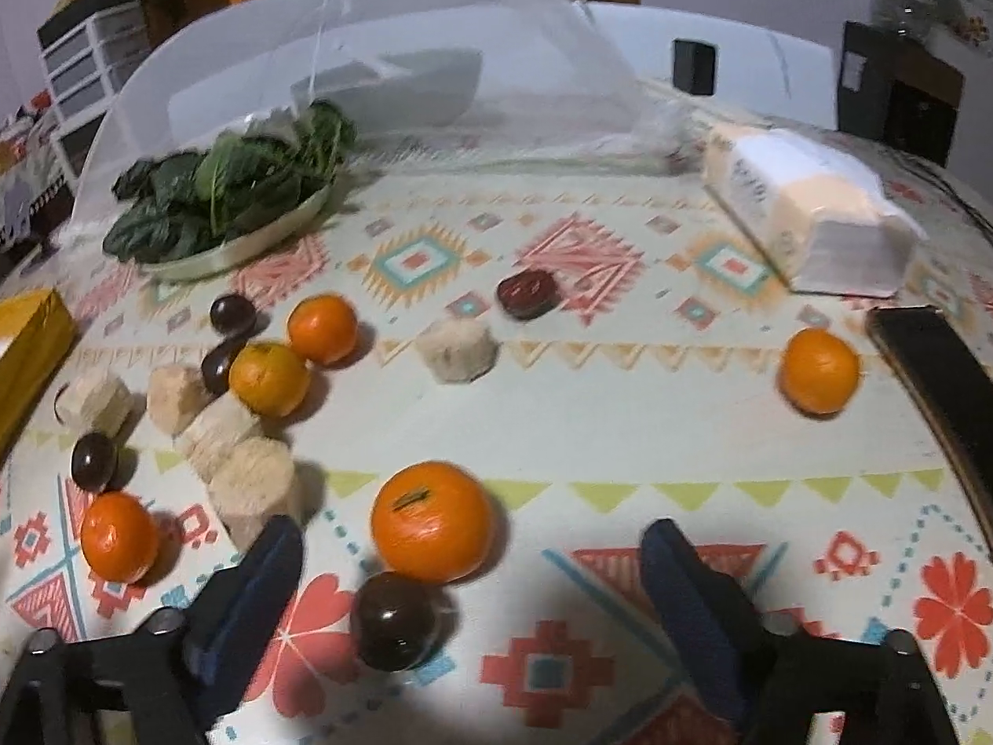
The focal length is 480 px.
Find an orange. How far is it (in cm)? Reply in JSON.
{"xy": [432, 520], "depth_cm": 12.4}
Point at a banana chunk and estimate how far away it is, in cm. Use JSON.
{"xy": [253, 487], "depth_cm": 14.3}
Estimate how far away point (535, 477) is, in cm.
16.4
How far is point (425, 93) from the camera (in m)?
0.333
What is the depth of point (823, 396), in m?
0.150
